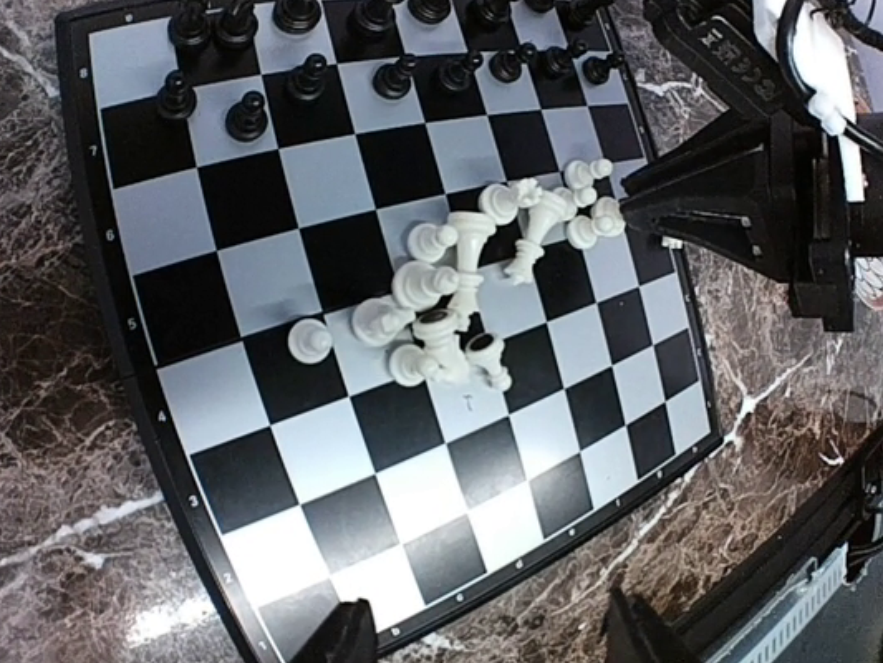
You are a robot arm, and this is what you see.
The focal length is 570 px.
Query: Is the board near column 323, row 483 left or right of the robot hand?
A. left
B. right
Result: A. left
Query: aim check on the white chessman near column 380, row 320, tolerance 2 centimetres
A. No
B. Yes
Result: A. No
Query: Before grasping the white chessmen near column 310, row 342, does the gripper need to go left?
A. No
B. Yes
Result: B. Yes
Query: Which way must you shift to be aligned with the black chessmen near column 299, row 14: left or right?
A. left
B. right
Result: A. left
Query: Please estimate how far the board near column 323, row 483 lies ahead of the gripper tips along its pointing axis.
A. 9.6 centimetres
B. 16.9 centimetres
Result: A. 9.6 centimetres
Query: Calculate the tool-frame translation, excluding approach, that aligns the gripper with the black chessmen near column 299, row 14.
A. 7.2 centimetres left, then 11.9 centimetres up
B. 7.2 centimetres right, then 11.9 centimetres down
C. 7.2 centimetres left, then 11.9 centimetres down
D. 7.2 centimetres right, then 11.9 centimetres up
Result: A. 7.2 centimetres left, then 11.9 centimetres up
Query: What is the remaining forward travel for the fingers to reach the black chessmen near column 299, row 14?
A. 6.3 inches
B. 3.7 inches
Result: A. 6.3 inches
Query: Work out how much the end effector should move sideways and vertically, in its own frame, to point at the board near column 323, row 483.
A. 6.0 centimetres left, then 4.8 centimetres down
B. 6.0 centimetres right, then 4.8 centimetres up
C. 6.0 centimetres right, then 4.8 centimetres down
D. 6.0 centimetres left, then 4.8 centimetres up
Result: A. 6.0 centimetres left, then 4.8 centimetres down
